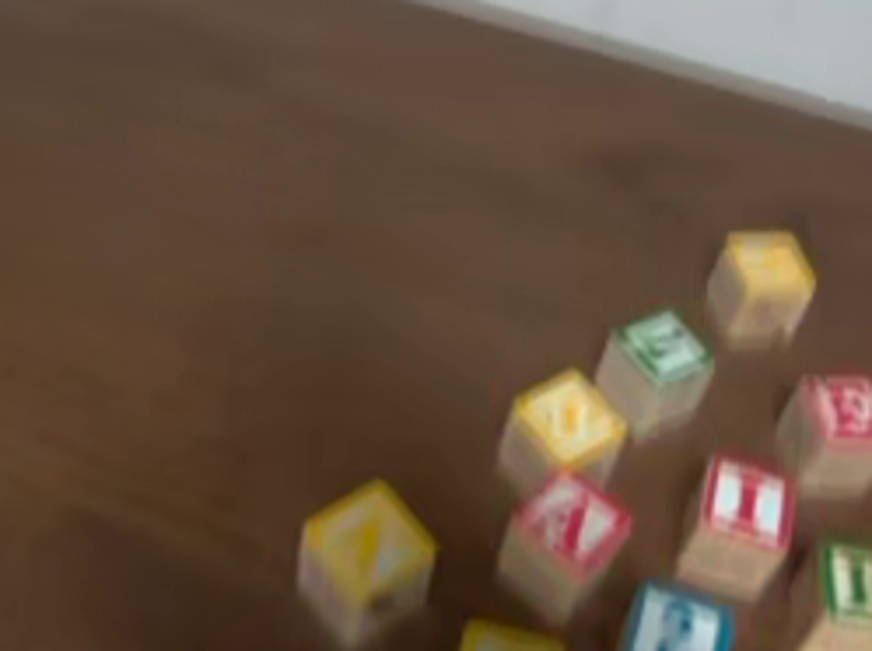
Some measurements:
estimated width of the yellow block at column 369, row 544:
1.2 in.
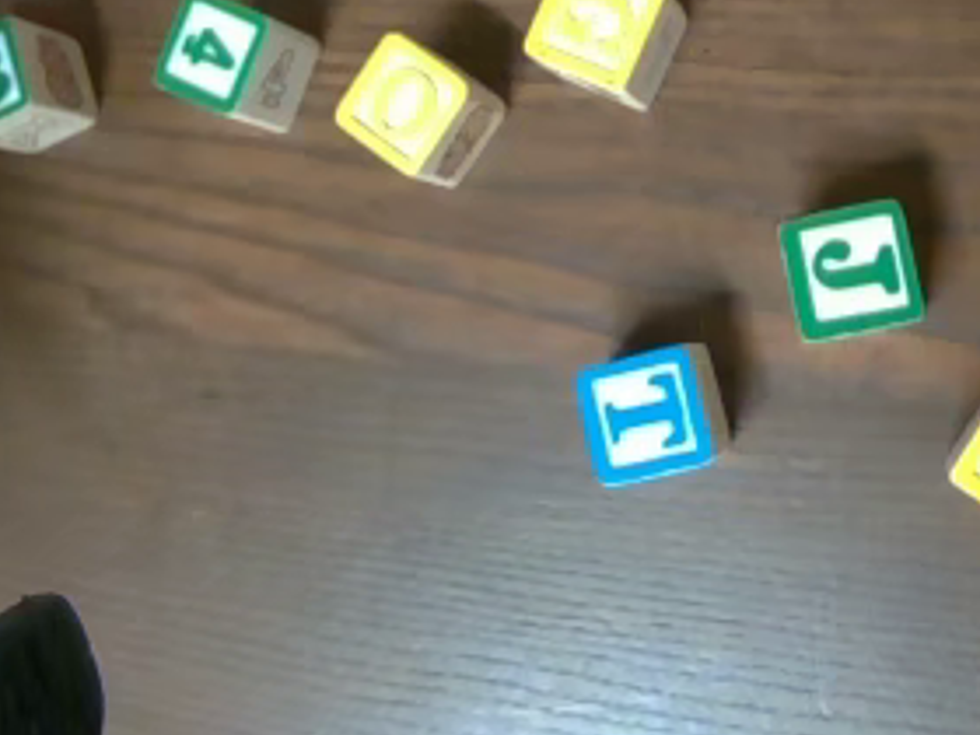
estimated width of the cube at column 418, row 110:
1.5 in.
